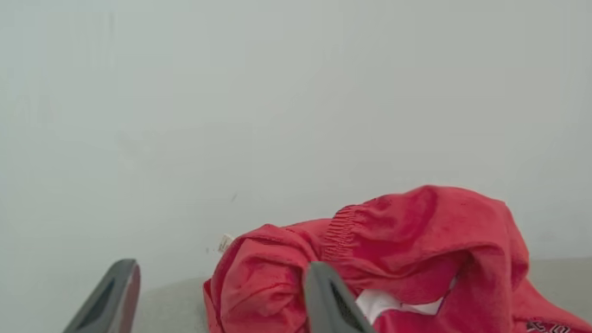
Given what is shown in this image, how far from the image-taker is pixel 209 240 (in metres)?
0.687

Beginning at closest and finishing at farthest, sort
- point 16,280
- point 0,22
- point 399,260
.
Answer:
point 399,260, point 0,22, point 16,280

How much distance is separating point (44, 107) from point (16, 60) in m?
0.065

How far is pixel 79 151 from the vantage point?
22.59 inches

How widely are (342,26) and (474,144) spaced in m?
0.339

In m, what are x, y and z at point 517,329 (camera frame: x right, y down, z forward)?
(0.147, 0.108, 0.289)

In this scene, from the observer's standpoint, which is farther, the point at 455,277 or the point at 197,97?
the point at 197,97

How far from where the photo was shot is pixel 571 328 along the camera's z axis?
300 millimetres

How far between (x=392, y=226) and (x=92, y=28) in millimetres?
479

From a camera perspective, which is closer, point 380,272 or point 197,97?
point 380,272

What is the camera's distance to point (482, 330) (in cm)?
24.0

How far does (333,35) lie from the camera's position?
2.213 feet

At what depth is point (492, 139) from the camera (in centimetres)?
84.2

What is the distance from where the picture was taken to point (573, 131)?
0.910m

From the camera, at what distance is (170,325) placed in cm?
35.6

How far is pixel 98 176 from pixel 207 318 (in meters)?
0.345

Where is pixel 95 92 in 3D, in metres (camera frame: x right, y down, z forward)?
(-0.273, -0.103, 0.564)

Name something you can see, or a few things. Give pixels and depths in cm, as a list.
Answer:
- clothing (436, 281): 26.5 cm
- wall (20, 75): 52.3 cm
